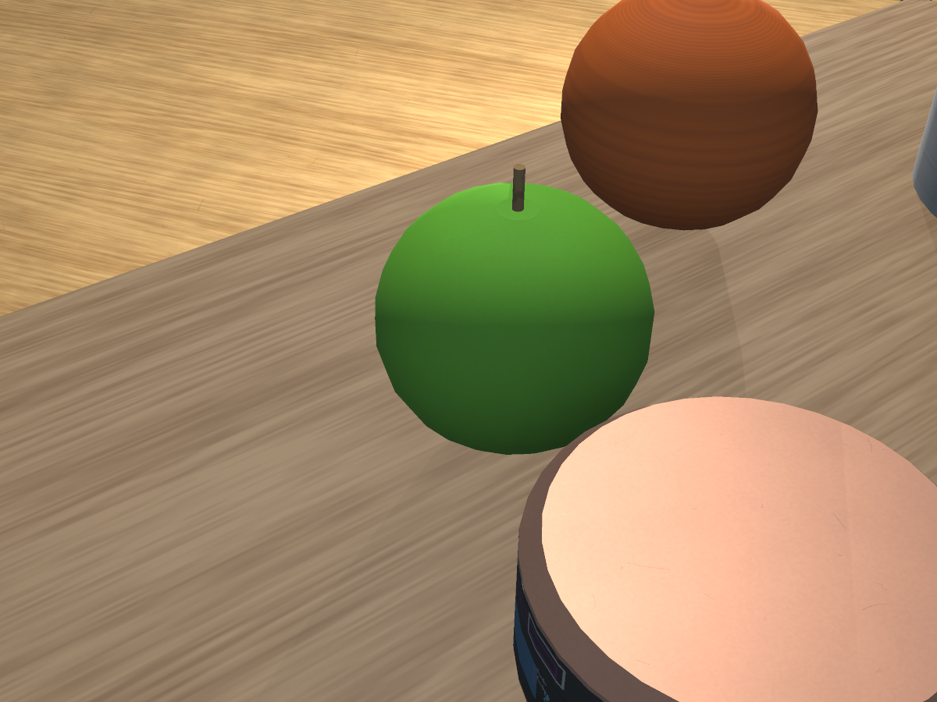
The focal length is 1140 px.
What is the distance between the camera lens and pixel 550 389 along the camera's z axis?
0.771ft

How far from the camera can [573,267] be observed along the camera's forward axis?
0.235 meters

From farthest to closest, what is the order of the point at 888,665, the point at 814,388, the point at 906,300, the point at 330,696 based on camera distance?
the point at 906,300 > the point at 814,388 > the point at 330,696 > the point at 888,665

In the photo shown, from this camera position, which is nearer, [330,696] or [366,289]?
[330,696]

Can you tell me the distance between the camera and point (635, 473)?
0.215 metres

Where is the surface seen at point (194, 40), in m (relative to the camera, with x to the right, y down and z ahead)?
(-0.305, -0.346, 1.269)

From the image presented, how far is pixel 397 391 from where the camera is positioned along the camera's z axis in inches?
10.07

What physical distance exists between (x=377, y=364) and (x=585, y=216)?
0.250 feet

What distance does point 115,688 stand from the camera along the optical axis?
218 millimetres

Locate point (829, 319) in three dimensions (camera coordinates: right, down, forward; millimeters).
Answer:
(99, -9, 311)

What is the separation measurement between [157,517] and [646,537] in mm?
112

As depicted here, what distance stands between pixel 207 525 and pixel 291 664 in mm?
43

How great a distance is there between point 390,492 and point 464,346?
46 mm

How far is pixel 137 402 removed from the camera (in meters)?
0.283

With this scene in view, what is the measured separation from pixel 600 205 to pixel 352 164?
0.726 m

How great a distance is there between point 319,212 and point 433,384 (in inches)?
5.07

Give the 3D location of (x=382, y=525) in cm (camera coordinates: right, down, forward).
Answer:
(-1.9, 3.9, 25.1)

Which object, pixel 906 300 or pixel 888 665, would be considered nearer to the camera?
pixel 888 665

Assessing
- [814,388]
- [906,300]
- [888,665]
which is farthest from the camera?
[906,300]

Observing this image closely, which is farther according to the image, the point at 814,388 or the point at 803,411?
the point at 814,388

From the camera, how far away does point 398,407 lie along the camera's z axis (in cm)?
28.2

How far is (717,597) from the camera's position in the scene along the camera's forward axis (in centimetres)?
19.2

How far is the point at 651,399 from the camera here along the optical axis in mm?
285
